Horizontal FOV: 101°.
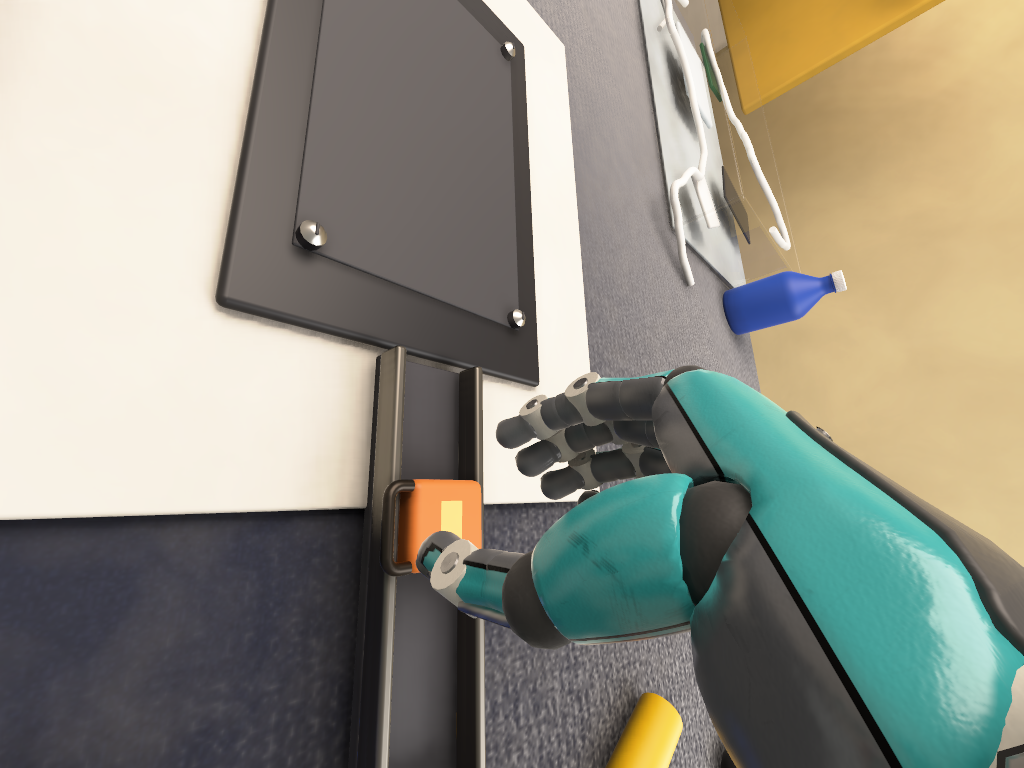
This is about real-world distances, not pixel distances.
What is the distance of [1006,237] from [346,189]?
2.19 m

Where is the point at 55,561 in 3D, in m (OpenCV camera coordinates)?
(-0.187, 0.073, 0.174)

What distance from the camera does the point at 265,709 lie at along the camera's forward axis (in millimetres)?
213

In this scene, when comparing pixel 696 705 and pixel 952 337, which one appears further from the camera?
pixel 952 337

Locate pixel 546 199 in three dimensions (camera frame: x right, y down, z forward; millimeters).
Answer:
(40, -214, 492)

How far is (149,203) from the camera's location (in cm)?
21.3

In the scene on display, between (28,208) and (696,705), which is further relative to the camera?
(696,705)

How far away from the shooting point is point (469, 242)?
36.3 cm

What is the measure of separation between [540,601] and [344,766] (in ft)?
0.87

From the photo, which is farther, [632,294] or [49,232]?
[632,294]

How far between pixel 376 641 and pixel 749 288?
3.282 feet

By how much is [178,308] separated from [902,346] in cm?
214.5

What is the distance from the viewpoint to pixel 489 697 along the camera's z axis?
12.20 inches

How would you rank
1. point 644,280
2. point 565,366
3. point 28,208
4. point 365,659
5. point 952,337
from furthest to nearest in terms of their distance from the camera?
point 952,337 → point 644,280 → point 565,366 → point 365,659 → point 28,208

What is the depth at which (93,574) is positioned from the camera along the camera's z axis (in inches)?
7.10

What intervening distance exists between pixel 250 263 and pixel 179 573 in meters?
0.16

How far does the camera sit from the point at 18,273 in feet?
0.58

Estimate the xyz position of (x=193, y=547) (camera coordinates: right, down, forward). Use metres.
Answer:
(-0.155, 0.080, 0.206)

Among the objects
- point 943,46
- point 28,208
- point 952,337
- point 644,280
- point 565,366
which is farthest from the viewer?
point 943,46

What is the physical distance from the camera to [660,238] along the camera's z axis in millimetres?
771

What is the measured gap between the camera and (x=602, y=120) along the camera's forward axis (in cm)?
68.8

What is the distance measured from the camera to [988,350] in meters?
1.44

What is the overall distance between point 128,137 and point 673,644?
658 millimetres
